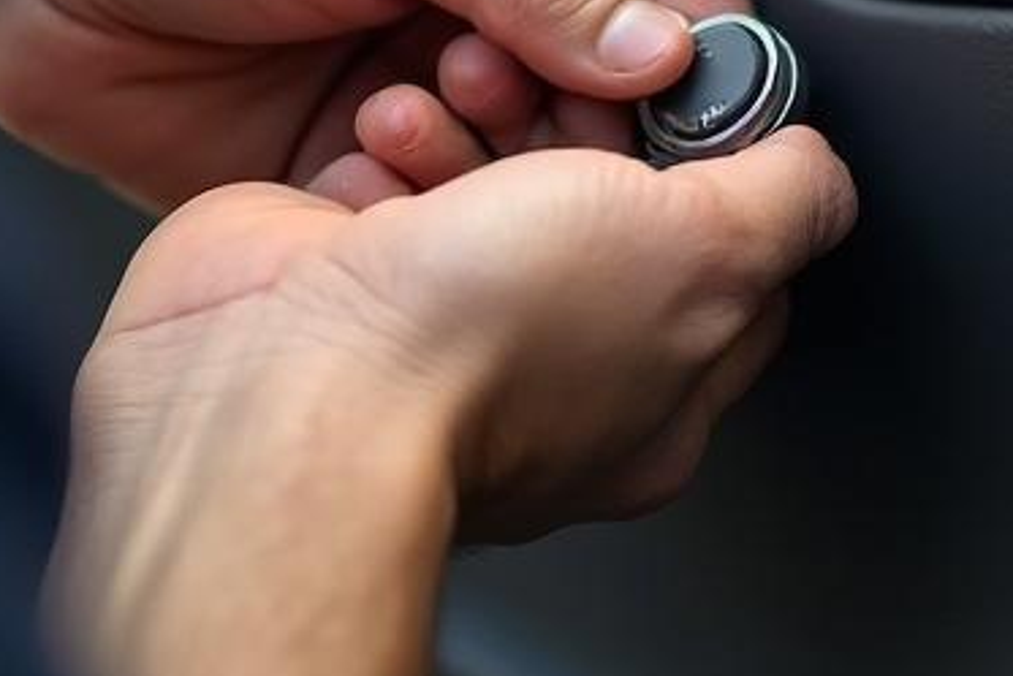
Which is further off, the mirror adjustment control or the point at (351, 574)? Answer in JSON.
Answer:
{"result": "mirror adjustment control"}
I'm wondering how far the point at (726, 85) is from the point at (351, 574). Use inches. Answer in JSON.
Answer:
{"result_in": 7.9}
How far off is the point at (579, 405) from the mirror adjustment control located at (726, 93)? Use inches. Answer in JSON.
Answer:
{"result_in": 3.5}
